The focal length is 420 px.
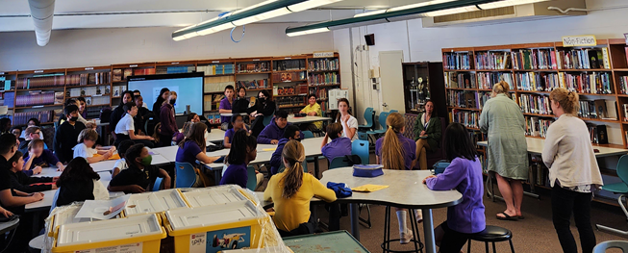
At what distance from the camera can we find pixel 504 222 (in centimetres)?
482

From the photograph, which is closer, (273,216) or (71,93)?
(273,216)

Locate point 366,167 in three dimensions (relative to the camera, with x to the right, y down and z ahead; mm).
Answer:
(484, 378, 3815)

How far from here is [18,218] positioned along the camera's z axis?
3.51 metres

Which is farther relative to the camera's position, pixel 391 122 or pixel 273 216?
pixel 391 122

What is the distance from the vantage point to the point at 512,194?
5.19 meters

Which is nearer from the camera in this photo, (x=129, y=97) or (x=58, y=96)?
(x=129, y=97)

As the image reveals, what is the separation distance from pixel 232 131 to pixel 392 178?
3104 millimetres

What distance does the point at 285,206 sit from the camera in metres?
2.96

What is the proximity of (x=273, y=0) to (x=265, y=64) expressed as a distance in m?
7.39

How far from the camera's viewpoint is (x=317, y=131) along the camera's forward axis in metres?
9.37

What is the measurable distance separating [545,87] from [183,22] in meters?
7.37

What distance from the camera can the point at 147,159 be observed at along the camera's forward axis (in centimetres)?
404

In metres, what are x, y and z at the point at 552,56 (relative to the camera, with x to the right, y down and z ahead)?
(3.27, -0.96, 5.73)

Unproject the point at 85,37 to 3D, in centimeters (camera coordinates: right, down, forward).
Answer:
(-587, -229, 1058)

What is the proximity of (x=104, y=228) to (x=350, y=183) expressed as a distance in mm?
2356

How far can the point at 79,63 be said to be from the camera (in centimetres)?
1058

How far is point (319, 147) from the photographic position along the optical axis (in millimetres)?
5749

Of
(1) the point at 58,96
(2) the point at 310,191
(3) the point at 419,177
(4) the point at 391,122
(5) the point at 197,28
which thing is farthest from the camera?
(1) the point at 58,96

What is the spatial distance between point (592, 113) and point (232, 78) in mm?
8607

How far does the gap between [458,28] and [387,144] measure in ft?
14.1

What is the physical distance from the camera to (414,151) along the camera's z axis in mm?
4520

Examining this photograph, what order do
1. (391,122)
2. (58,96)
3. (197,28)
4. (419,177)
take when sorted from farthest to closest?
(58,96) > (197,28) > (391,122) > (419,177)
